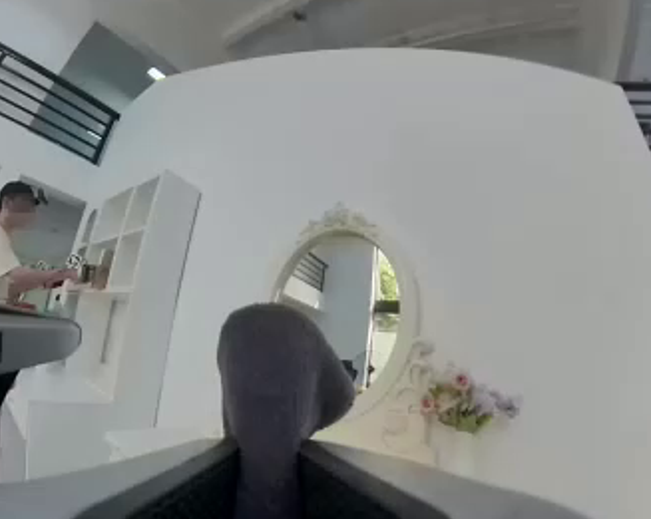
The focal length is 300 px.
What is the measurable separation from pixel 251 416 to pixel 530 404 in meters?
0.826

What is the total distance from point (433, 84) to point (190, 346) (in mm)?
1512

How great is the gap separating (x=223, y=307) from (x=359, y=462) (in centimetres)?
121.3

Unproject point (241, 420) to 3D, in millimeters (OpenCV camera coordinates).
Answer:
(-28, 57, 94)

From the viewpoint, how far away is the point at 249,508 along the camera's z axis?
0.080m

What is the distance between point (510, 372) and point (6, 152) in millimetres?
4054

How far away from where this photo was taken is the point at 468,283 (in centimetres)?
81.3

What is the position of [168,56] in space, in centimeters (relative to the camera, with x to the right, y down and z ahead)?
(-234.3, -330.5, 392.0)

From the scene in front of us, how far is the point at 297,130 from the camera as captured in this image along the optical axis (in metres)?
1.361

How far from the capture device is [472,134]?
970 mm

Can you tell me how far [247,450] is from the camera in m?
0.089

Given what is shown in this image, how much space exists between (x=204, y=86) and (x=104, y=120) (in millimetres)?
2117

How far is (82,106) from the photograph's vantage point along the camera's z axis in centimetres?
284.2

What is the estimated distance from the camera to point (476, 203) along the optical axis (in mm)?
884

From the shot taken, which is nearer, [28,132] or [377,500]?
[377,500]

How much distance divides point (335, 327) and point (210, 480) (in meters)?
0.932

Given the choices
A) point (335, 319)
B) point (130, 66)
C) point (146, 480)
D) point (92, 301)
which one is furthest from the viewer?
point (130, 66)

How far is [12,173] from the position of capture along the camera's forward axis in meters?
1.991

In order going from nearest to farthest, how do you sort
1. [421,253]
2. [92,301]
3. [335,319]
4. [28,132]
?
[421,253], [335,319], [92,301], [28,132]

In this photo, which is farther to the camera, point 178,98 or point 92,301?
point 178,98

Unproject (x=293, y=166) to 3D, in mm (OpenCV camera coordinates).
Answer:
(-131, -408, 1286)

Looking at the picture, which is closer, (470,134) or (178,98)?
(470,134)

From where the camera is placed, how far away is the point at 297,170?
126.5cm
